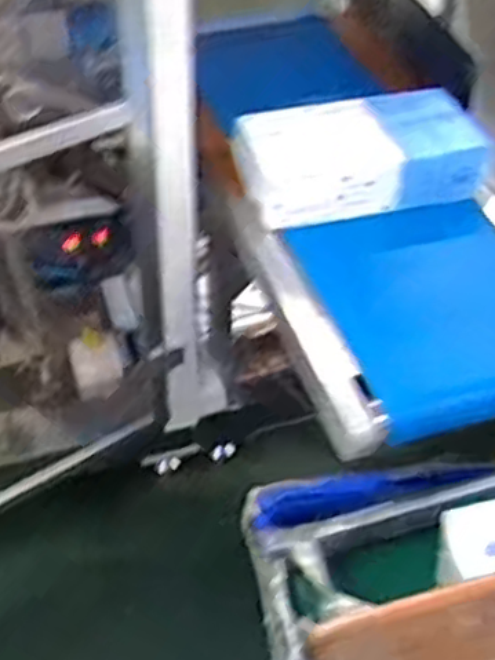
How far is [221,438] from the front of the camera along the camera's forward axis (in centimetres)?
171.0

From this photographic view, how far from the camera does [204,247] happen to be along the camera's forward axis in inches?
63.55

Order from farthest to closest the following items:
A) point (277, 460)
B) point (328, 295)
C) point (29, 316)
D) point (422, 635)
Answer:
point (277, 460) → point (29, 316) → point (328, 295) → point (422, 635)

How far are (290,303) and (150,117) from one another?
0.999 feet

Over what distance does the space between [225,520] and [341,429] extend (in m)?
0.77

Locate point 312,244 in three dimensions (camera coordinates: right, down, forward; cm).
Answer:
(8.6, -11.5, 117.1)

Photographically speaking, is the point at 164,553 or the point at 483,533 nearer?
the point at 483,533

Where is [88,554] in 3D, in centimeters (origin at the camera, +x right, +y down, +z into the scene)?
(-29.7, 41.9, 162.6)

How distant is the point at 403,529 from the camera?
40.25 inches

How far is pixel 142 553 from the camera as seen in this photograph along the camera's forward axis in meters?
1.65

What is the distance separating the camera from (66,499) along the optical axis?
1629 millimetres

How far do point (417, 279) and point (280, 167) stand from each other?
0.23 metres

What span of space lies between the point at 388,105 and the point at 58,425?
2.823ft

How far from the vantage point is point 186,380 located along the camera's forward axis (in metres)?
1.49

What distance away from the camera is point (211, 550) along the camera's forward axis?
5.486 ft

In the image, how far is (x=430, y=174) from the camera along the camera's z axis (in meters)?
1.19

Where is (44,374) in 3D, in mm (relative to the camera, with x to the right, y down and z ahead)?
(-365, 79, 1555)

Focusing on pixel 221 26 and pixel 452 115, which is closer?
pixel 452 115

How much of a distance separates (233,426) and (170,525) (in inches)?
8.82

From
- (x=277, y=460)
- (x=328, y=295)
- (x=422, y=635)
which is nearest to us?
(x=422, y=635)

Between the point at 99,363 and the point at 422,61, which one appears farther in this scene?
the point at 99,363

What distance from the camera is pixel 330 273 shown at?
1165 millimetres

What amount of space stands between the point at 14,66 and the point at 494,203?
686mm
